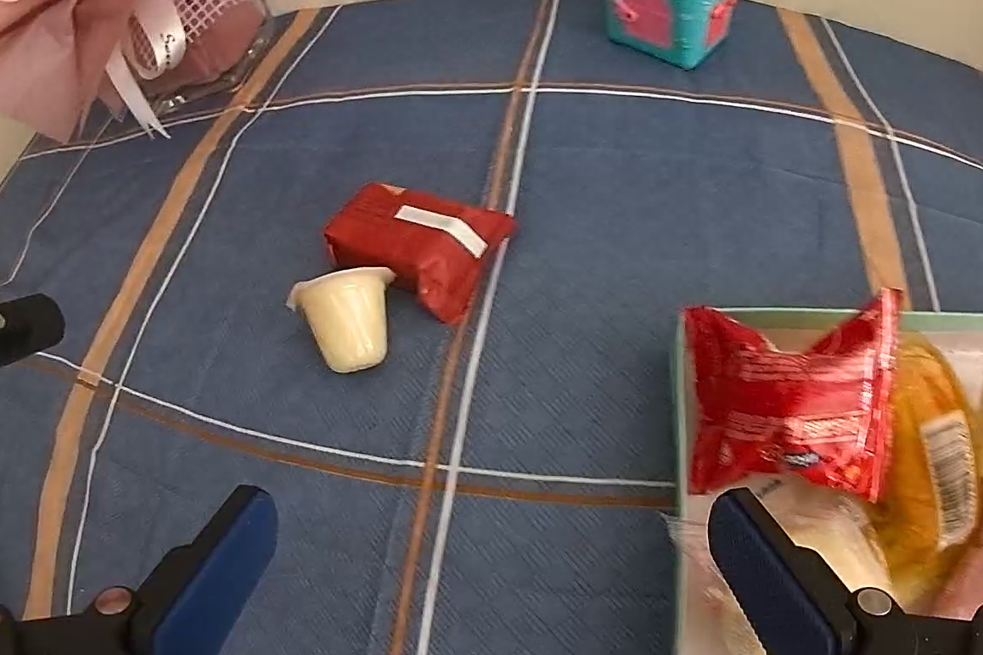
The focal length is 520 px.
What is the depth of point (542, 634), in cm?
16.7
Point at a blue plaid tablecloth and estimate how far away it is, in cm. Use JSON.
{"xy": [327, 588], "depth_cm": 18.4}
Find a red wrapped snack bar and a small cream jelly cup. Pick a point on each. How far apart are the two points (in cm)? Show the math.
Red wrapped snack bar: pixel (420, 244), depth ≈ 22.3 cm
Small cream jelly cup: pixel (348, 321), depth ≈ 20.7 cm
Gap across the image ≈ 4.3 cm
Depth gap = 22.3 - 20.7 = 1.6 cm
Total distance = √(gap across the image² + depth gap²) = √(4.3² + 1.6²) = 4.6 cm
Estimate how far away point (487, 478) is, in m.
0.198
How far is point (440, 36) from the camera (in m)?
0.342
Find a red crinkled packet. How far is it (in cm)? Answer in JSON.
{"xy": [785, 410], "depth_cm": 13.8}
